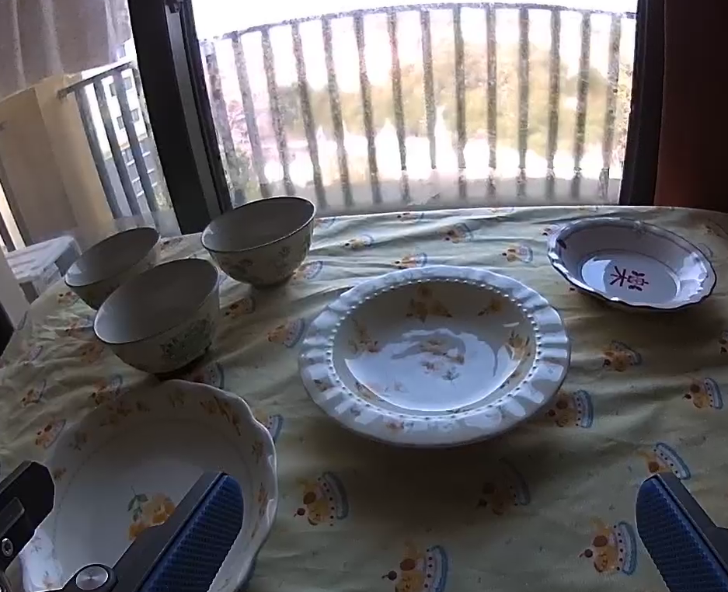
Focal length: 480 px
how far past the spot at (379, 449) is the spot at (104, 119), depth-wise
Approx. 191.1 cm.
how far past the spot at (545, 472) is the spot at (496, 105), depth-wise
Approx. 44.7 cm.
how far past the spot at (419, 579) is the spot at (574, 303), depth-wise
Approx. 18.8 cm.
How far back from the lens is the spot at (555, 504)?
Approx. 26.1 cm.
